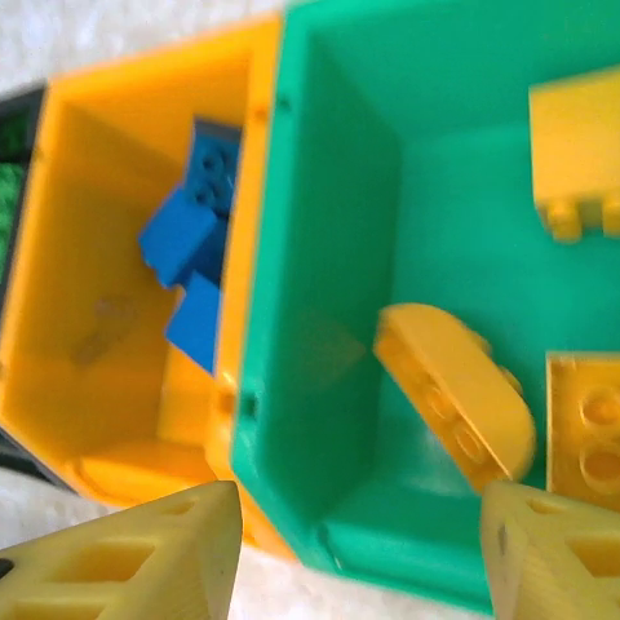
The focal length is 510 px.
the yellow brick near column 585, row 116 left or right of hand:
right
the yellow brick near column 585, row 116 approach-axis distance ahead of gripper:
9.6 centimeters
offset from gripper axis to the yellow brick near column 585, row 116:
right by 6.9 centimeters, then up by 6.0 centimeters
